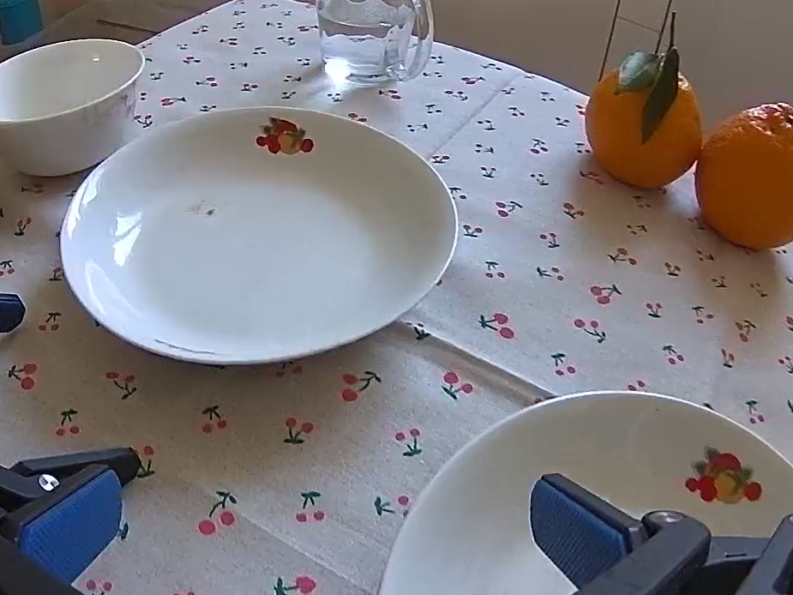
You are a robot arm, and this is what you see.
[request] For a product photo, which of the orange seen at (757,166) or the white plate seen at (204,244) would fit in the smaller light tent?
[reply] the orange
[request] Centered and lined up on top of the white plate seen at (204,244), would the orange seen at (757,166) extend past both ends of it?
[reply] no
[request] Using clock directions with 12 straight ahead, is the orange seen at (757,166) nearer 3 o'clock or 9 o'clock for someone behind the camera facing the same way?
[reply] 3 o'clock
